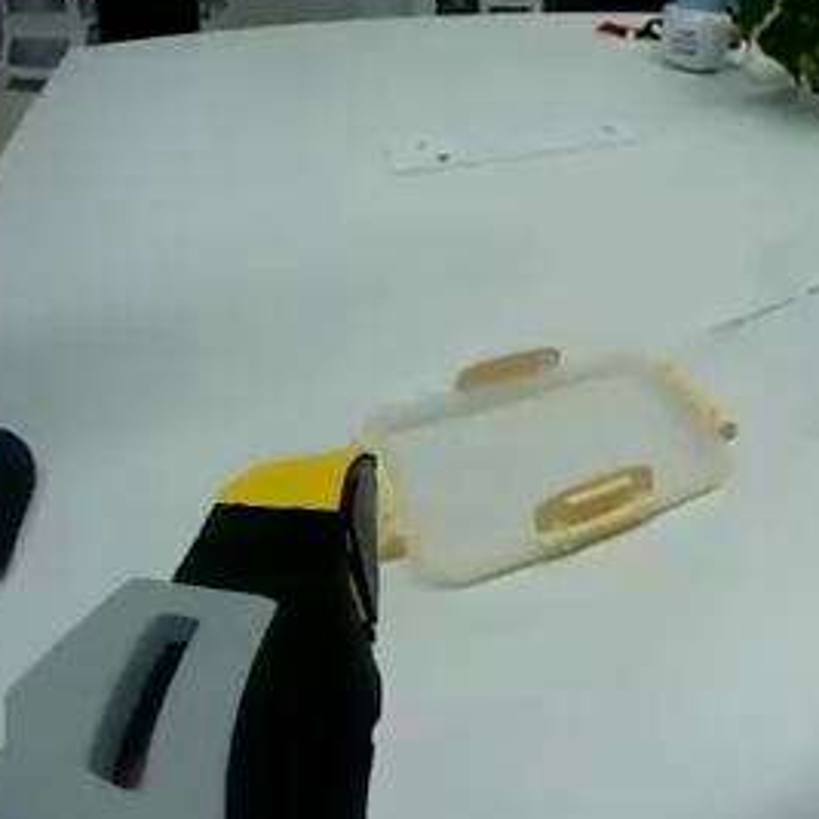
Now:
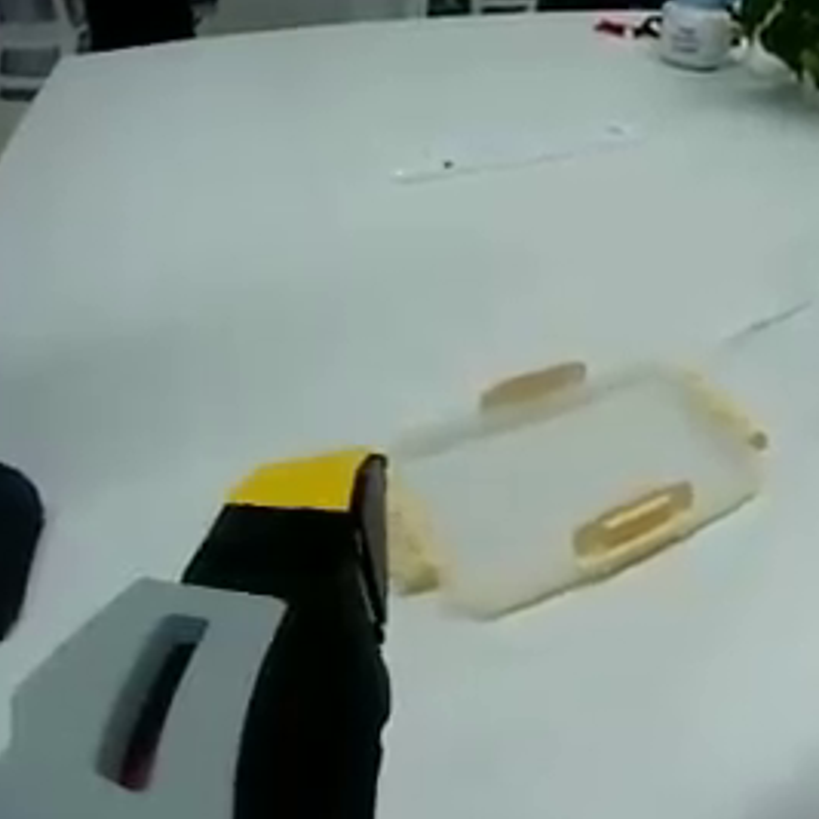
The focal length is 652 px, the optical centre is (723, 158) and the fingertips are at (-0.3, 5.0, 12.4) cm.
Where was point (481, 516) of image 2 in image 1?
[451, 491]
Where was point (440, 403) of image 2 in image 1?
[418, 384]
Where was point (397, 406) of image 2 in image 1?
[379, 386]
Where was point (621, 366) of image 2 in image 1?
[596, 356]
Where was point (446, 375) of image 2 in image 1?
[428, 359]
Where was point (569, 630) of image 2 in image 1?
[537, 602]
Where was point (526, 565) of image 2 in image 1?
[492, 539]
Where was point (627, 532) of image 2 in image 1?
[587, 510]
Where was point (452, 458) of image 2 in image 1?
[426, 435]
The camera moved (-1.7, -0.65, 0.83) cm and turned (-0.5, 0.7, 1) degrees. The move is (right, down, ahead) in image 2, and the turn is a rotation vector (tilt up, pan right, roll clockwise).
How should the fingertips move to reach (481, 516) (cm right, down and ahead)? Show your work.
Same point in image 1: (451, 491)
Lens distortion: too large to triangulate
Estimated depth: about 25.0 cm
Right of the camera: about -11.1 cm
Down from the camera: about 16.3 cm
Offset = (right, down, depth) - fingertips = (-11.1, 16.3, 25.0) - (-0.3, 5.0, 12.4) = (-10.8, 11.3, 12.6) cm
Between the fingers? no
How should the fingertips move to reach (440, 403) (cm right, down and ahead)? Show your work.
Same point in image 1: (418, 384)
Lens distortion: too large to triangulate
Estimated depth: about 30.8 cm
Right of the camera: about -15.2 cm
Down from the camera: about 13.1 cm
Offset = (right, down, depth) - fingertips = (-15.2, 13.1, 30.8) - (-0.3, 5.0, 12.4) = (-14.9, 8.1, 18.4) cm
Between the fingers? no
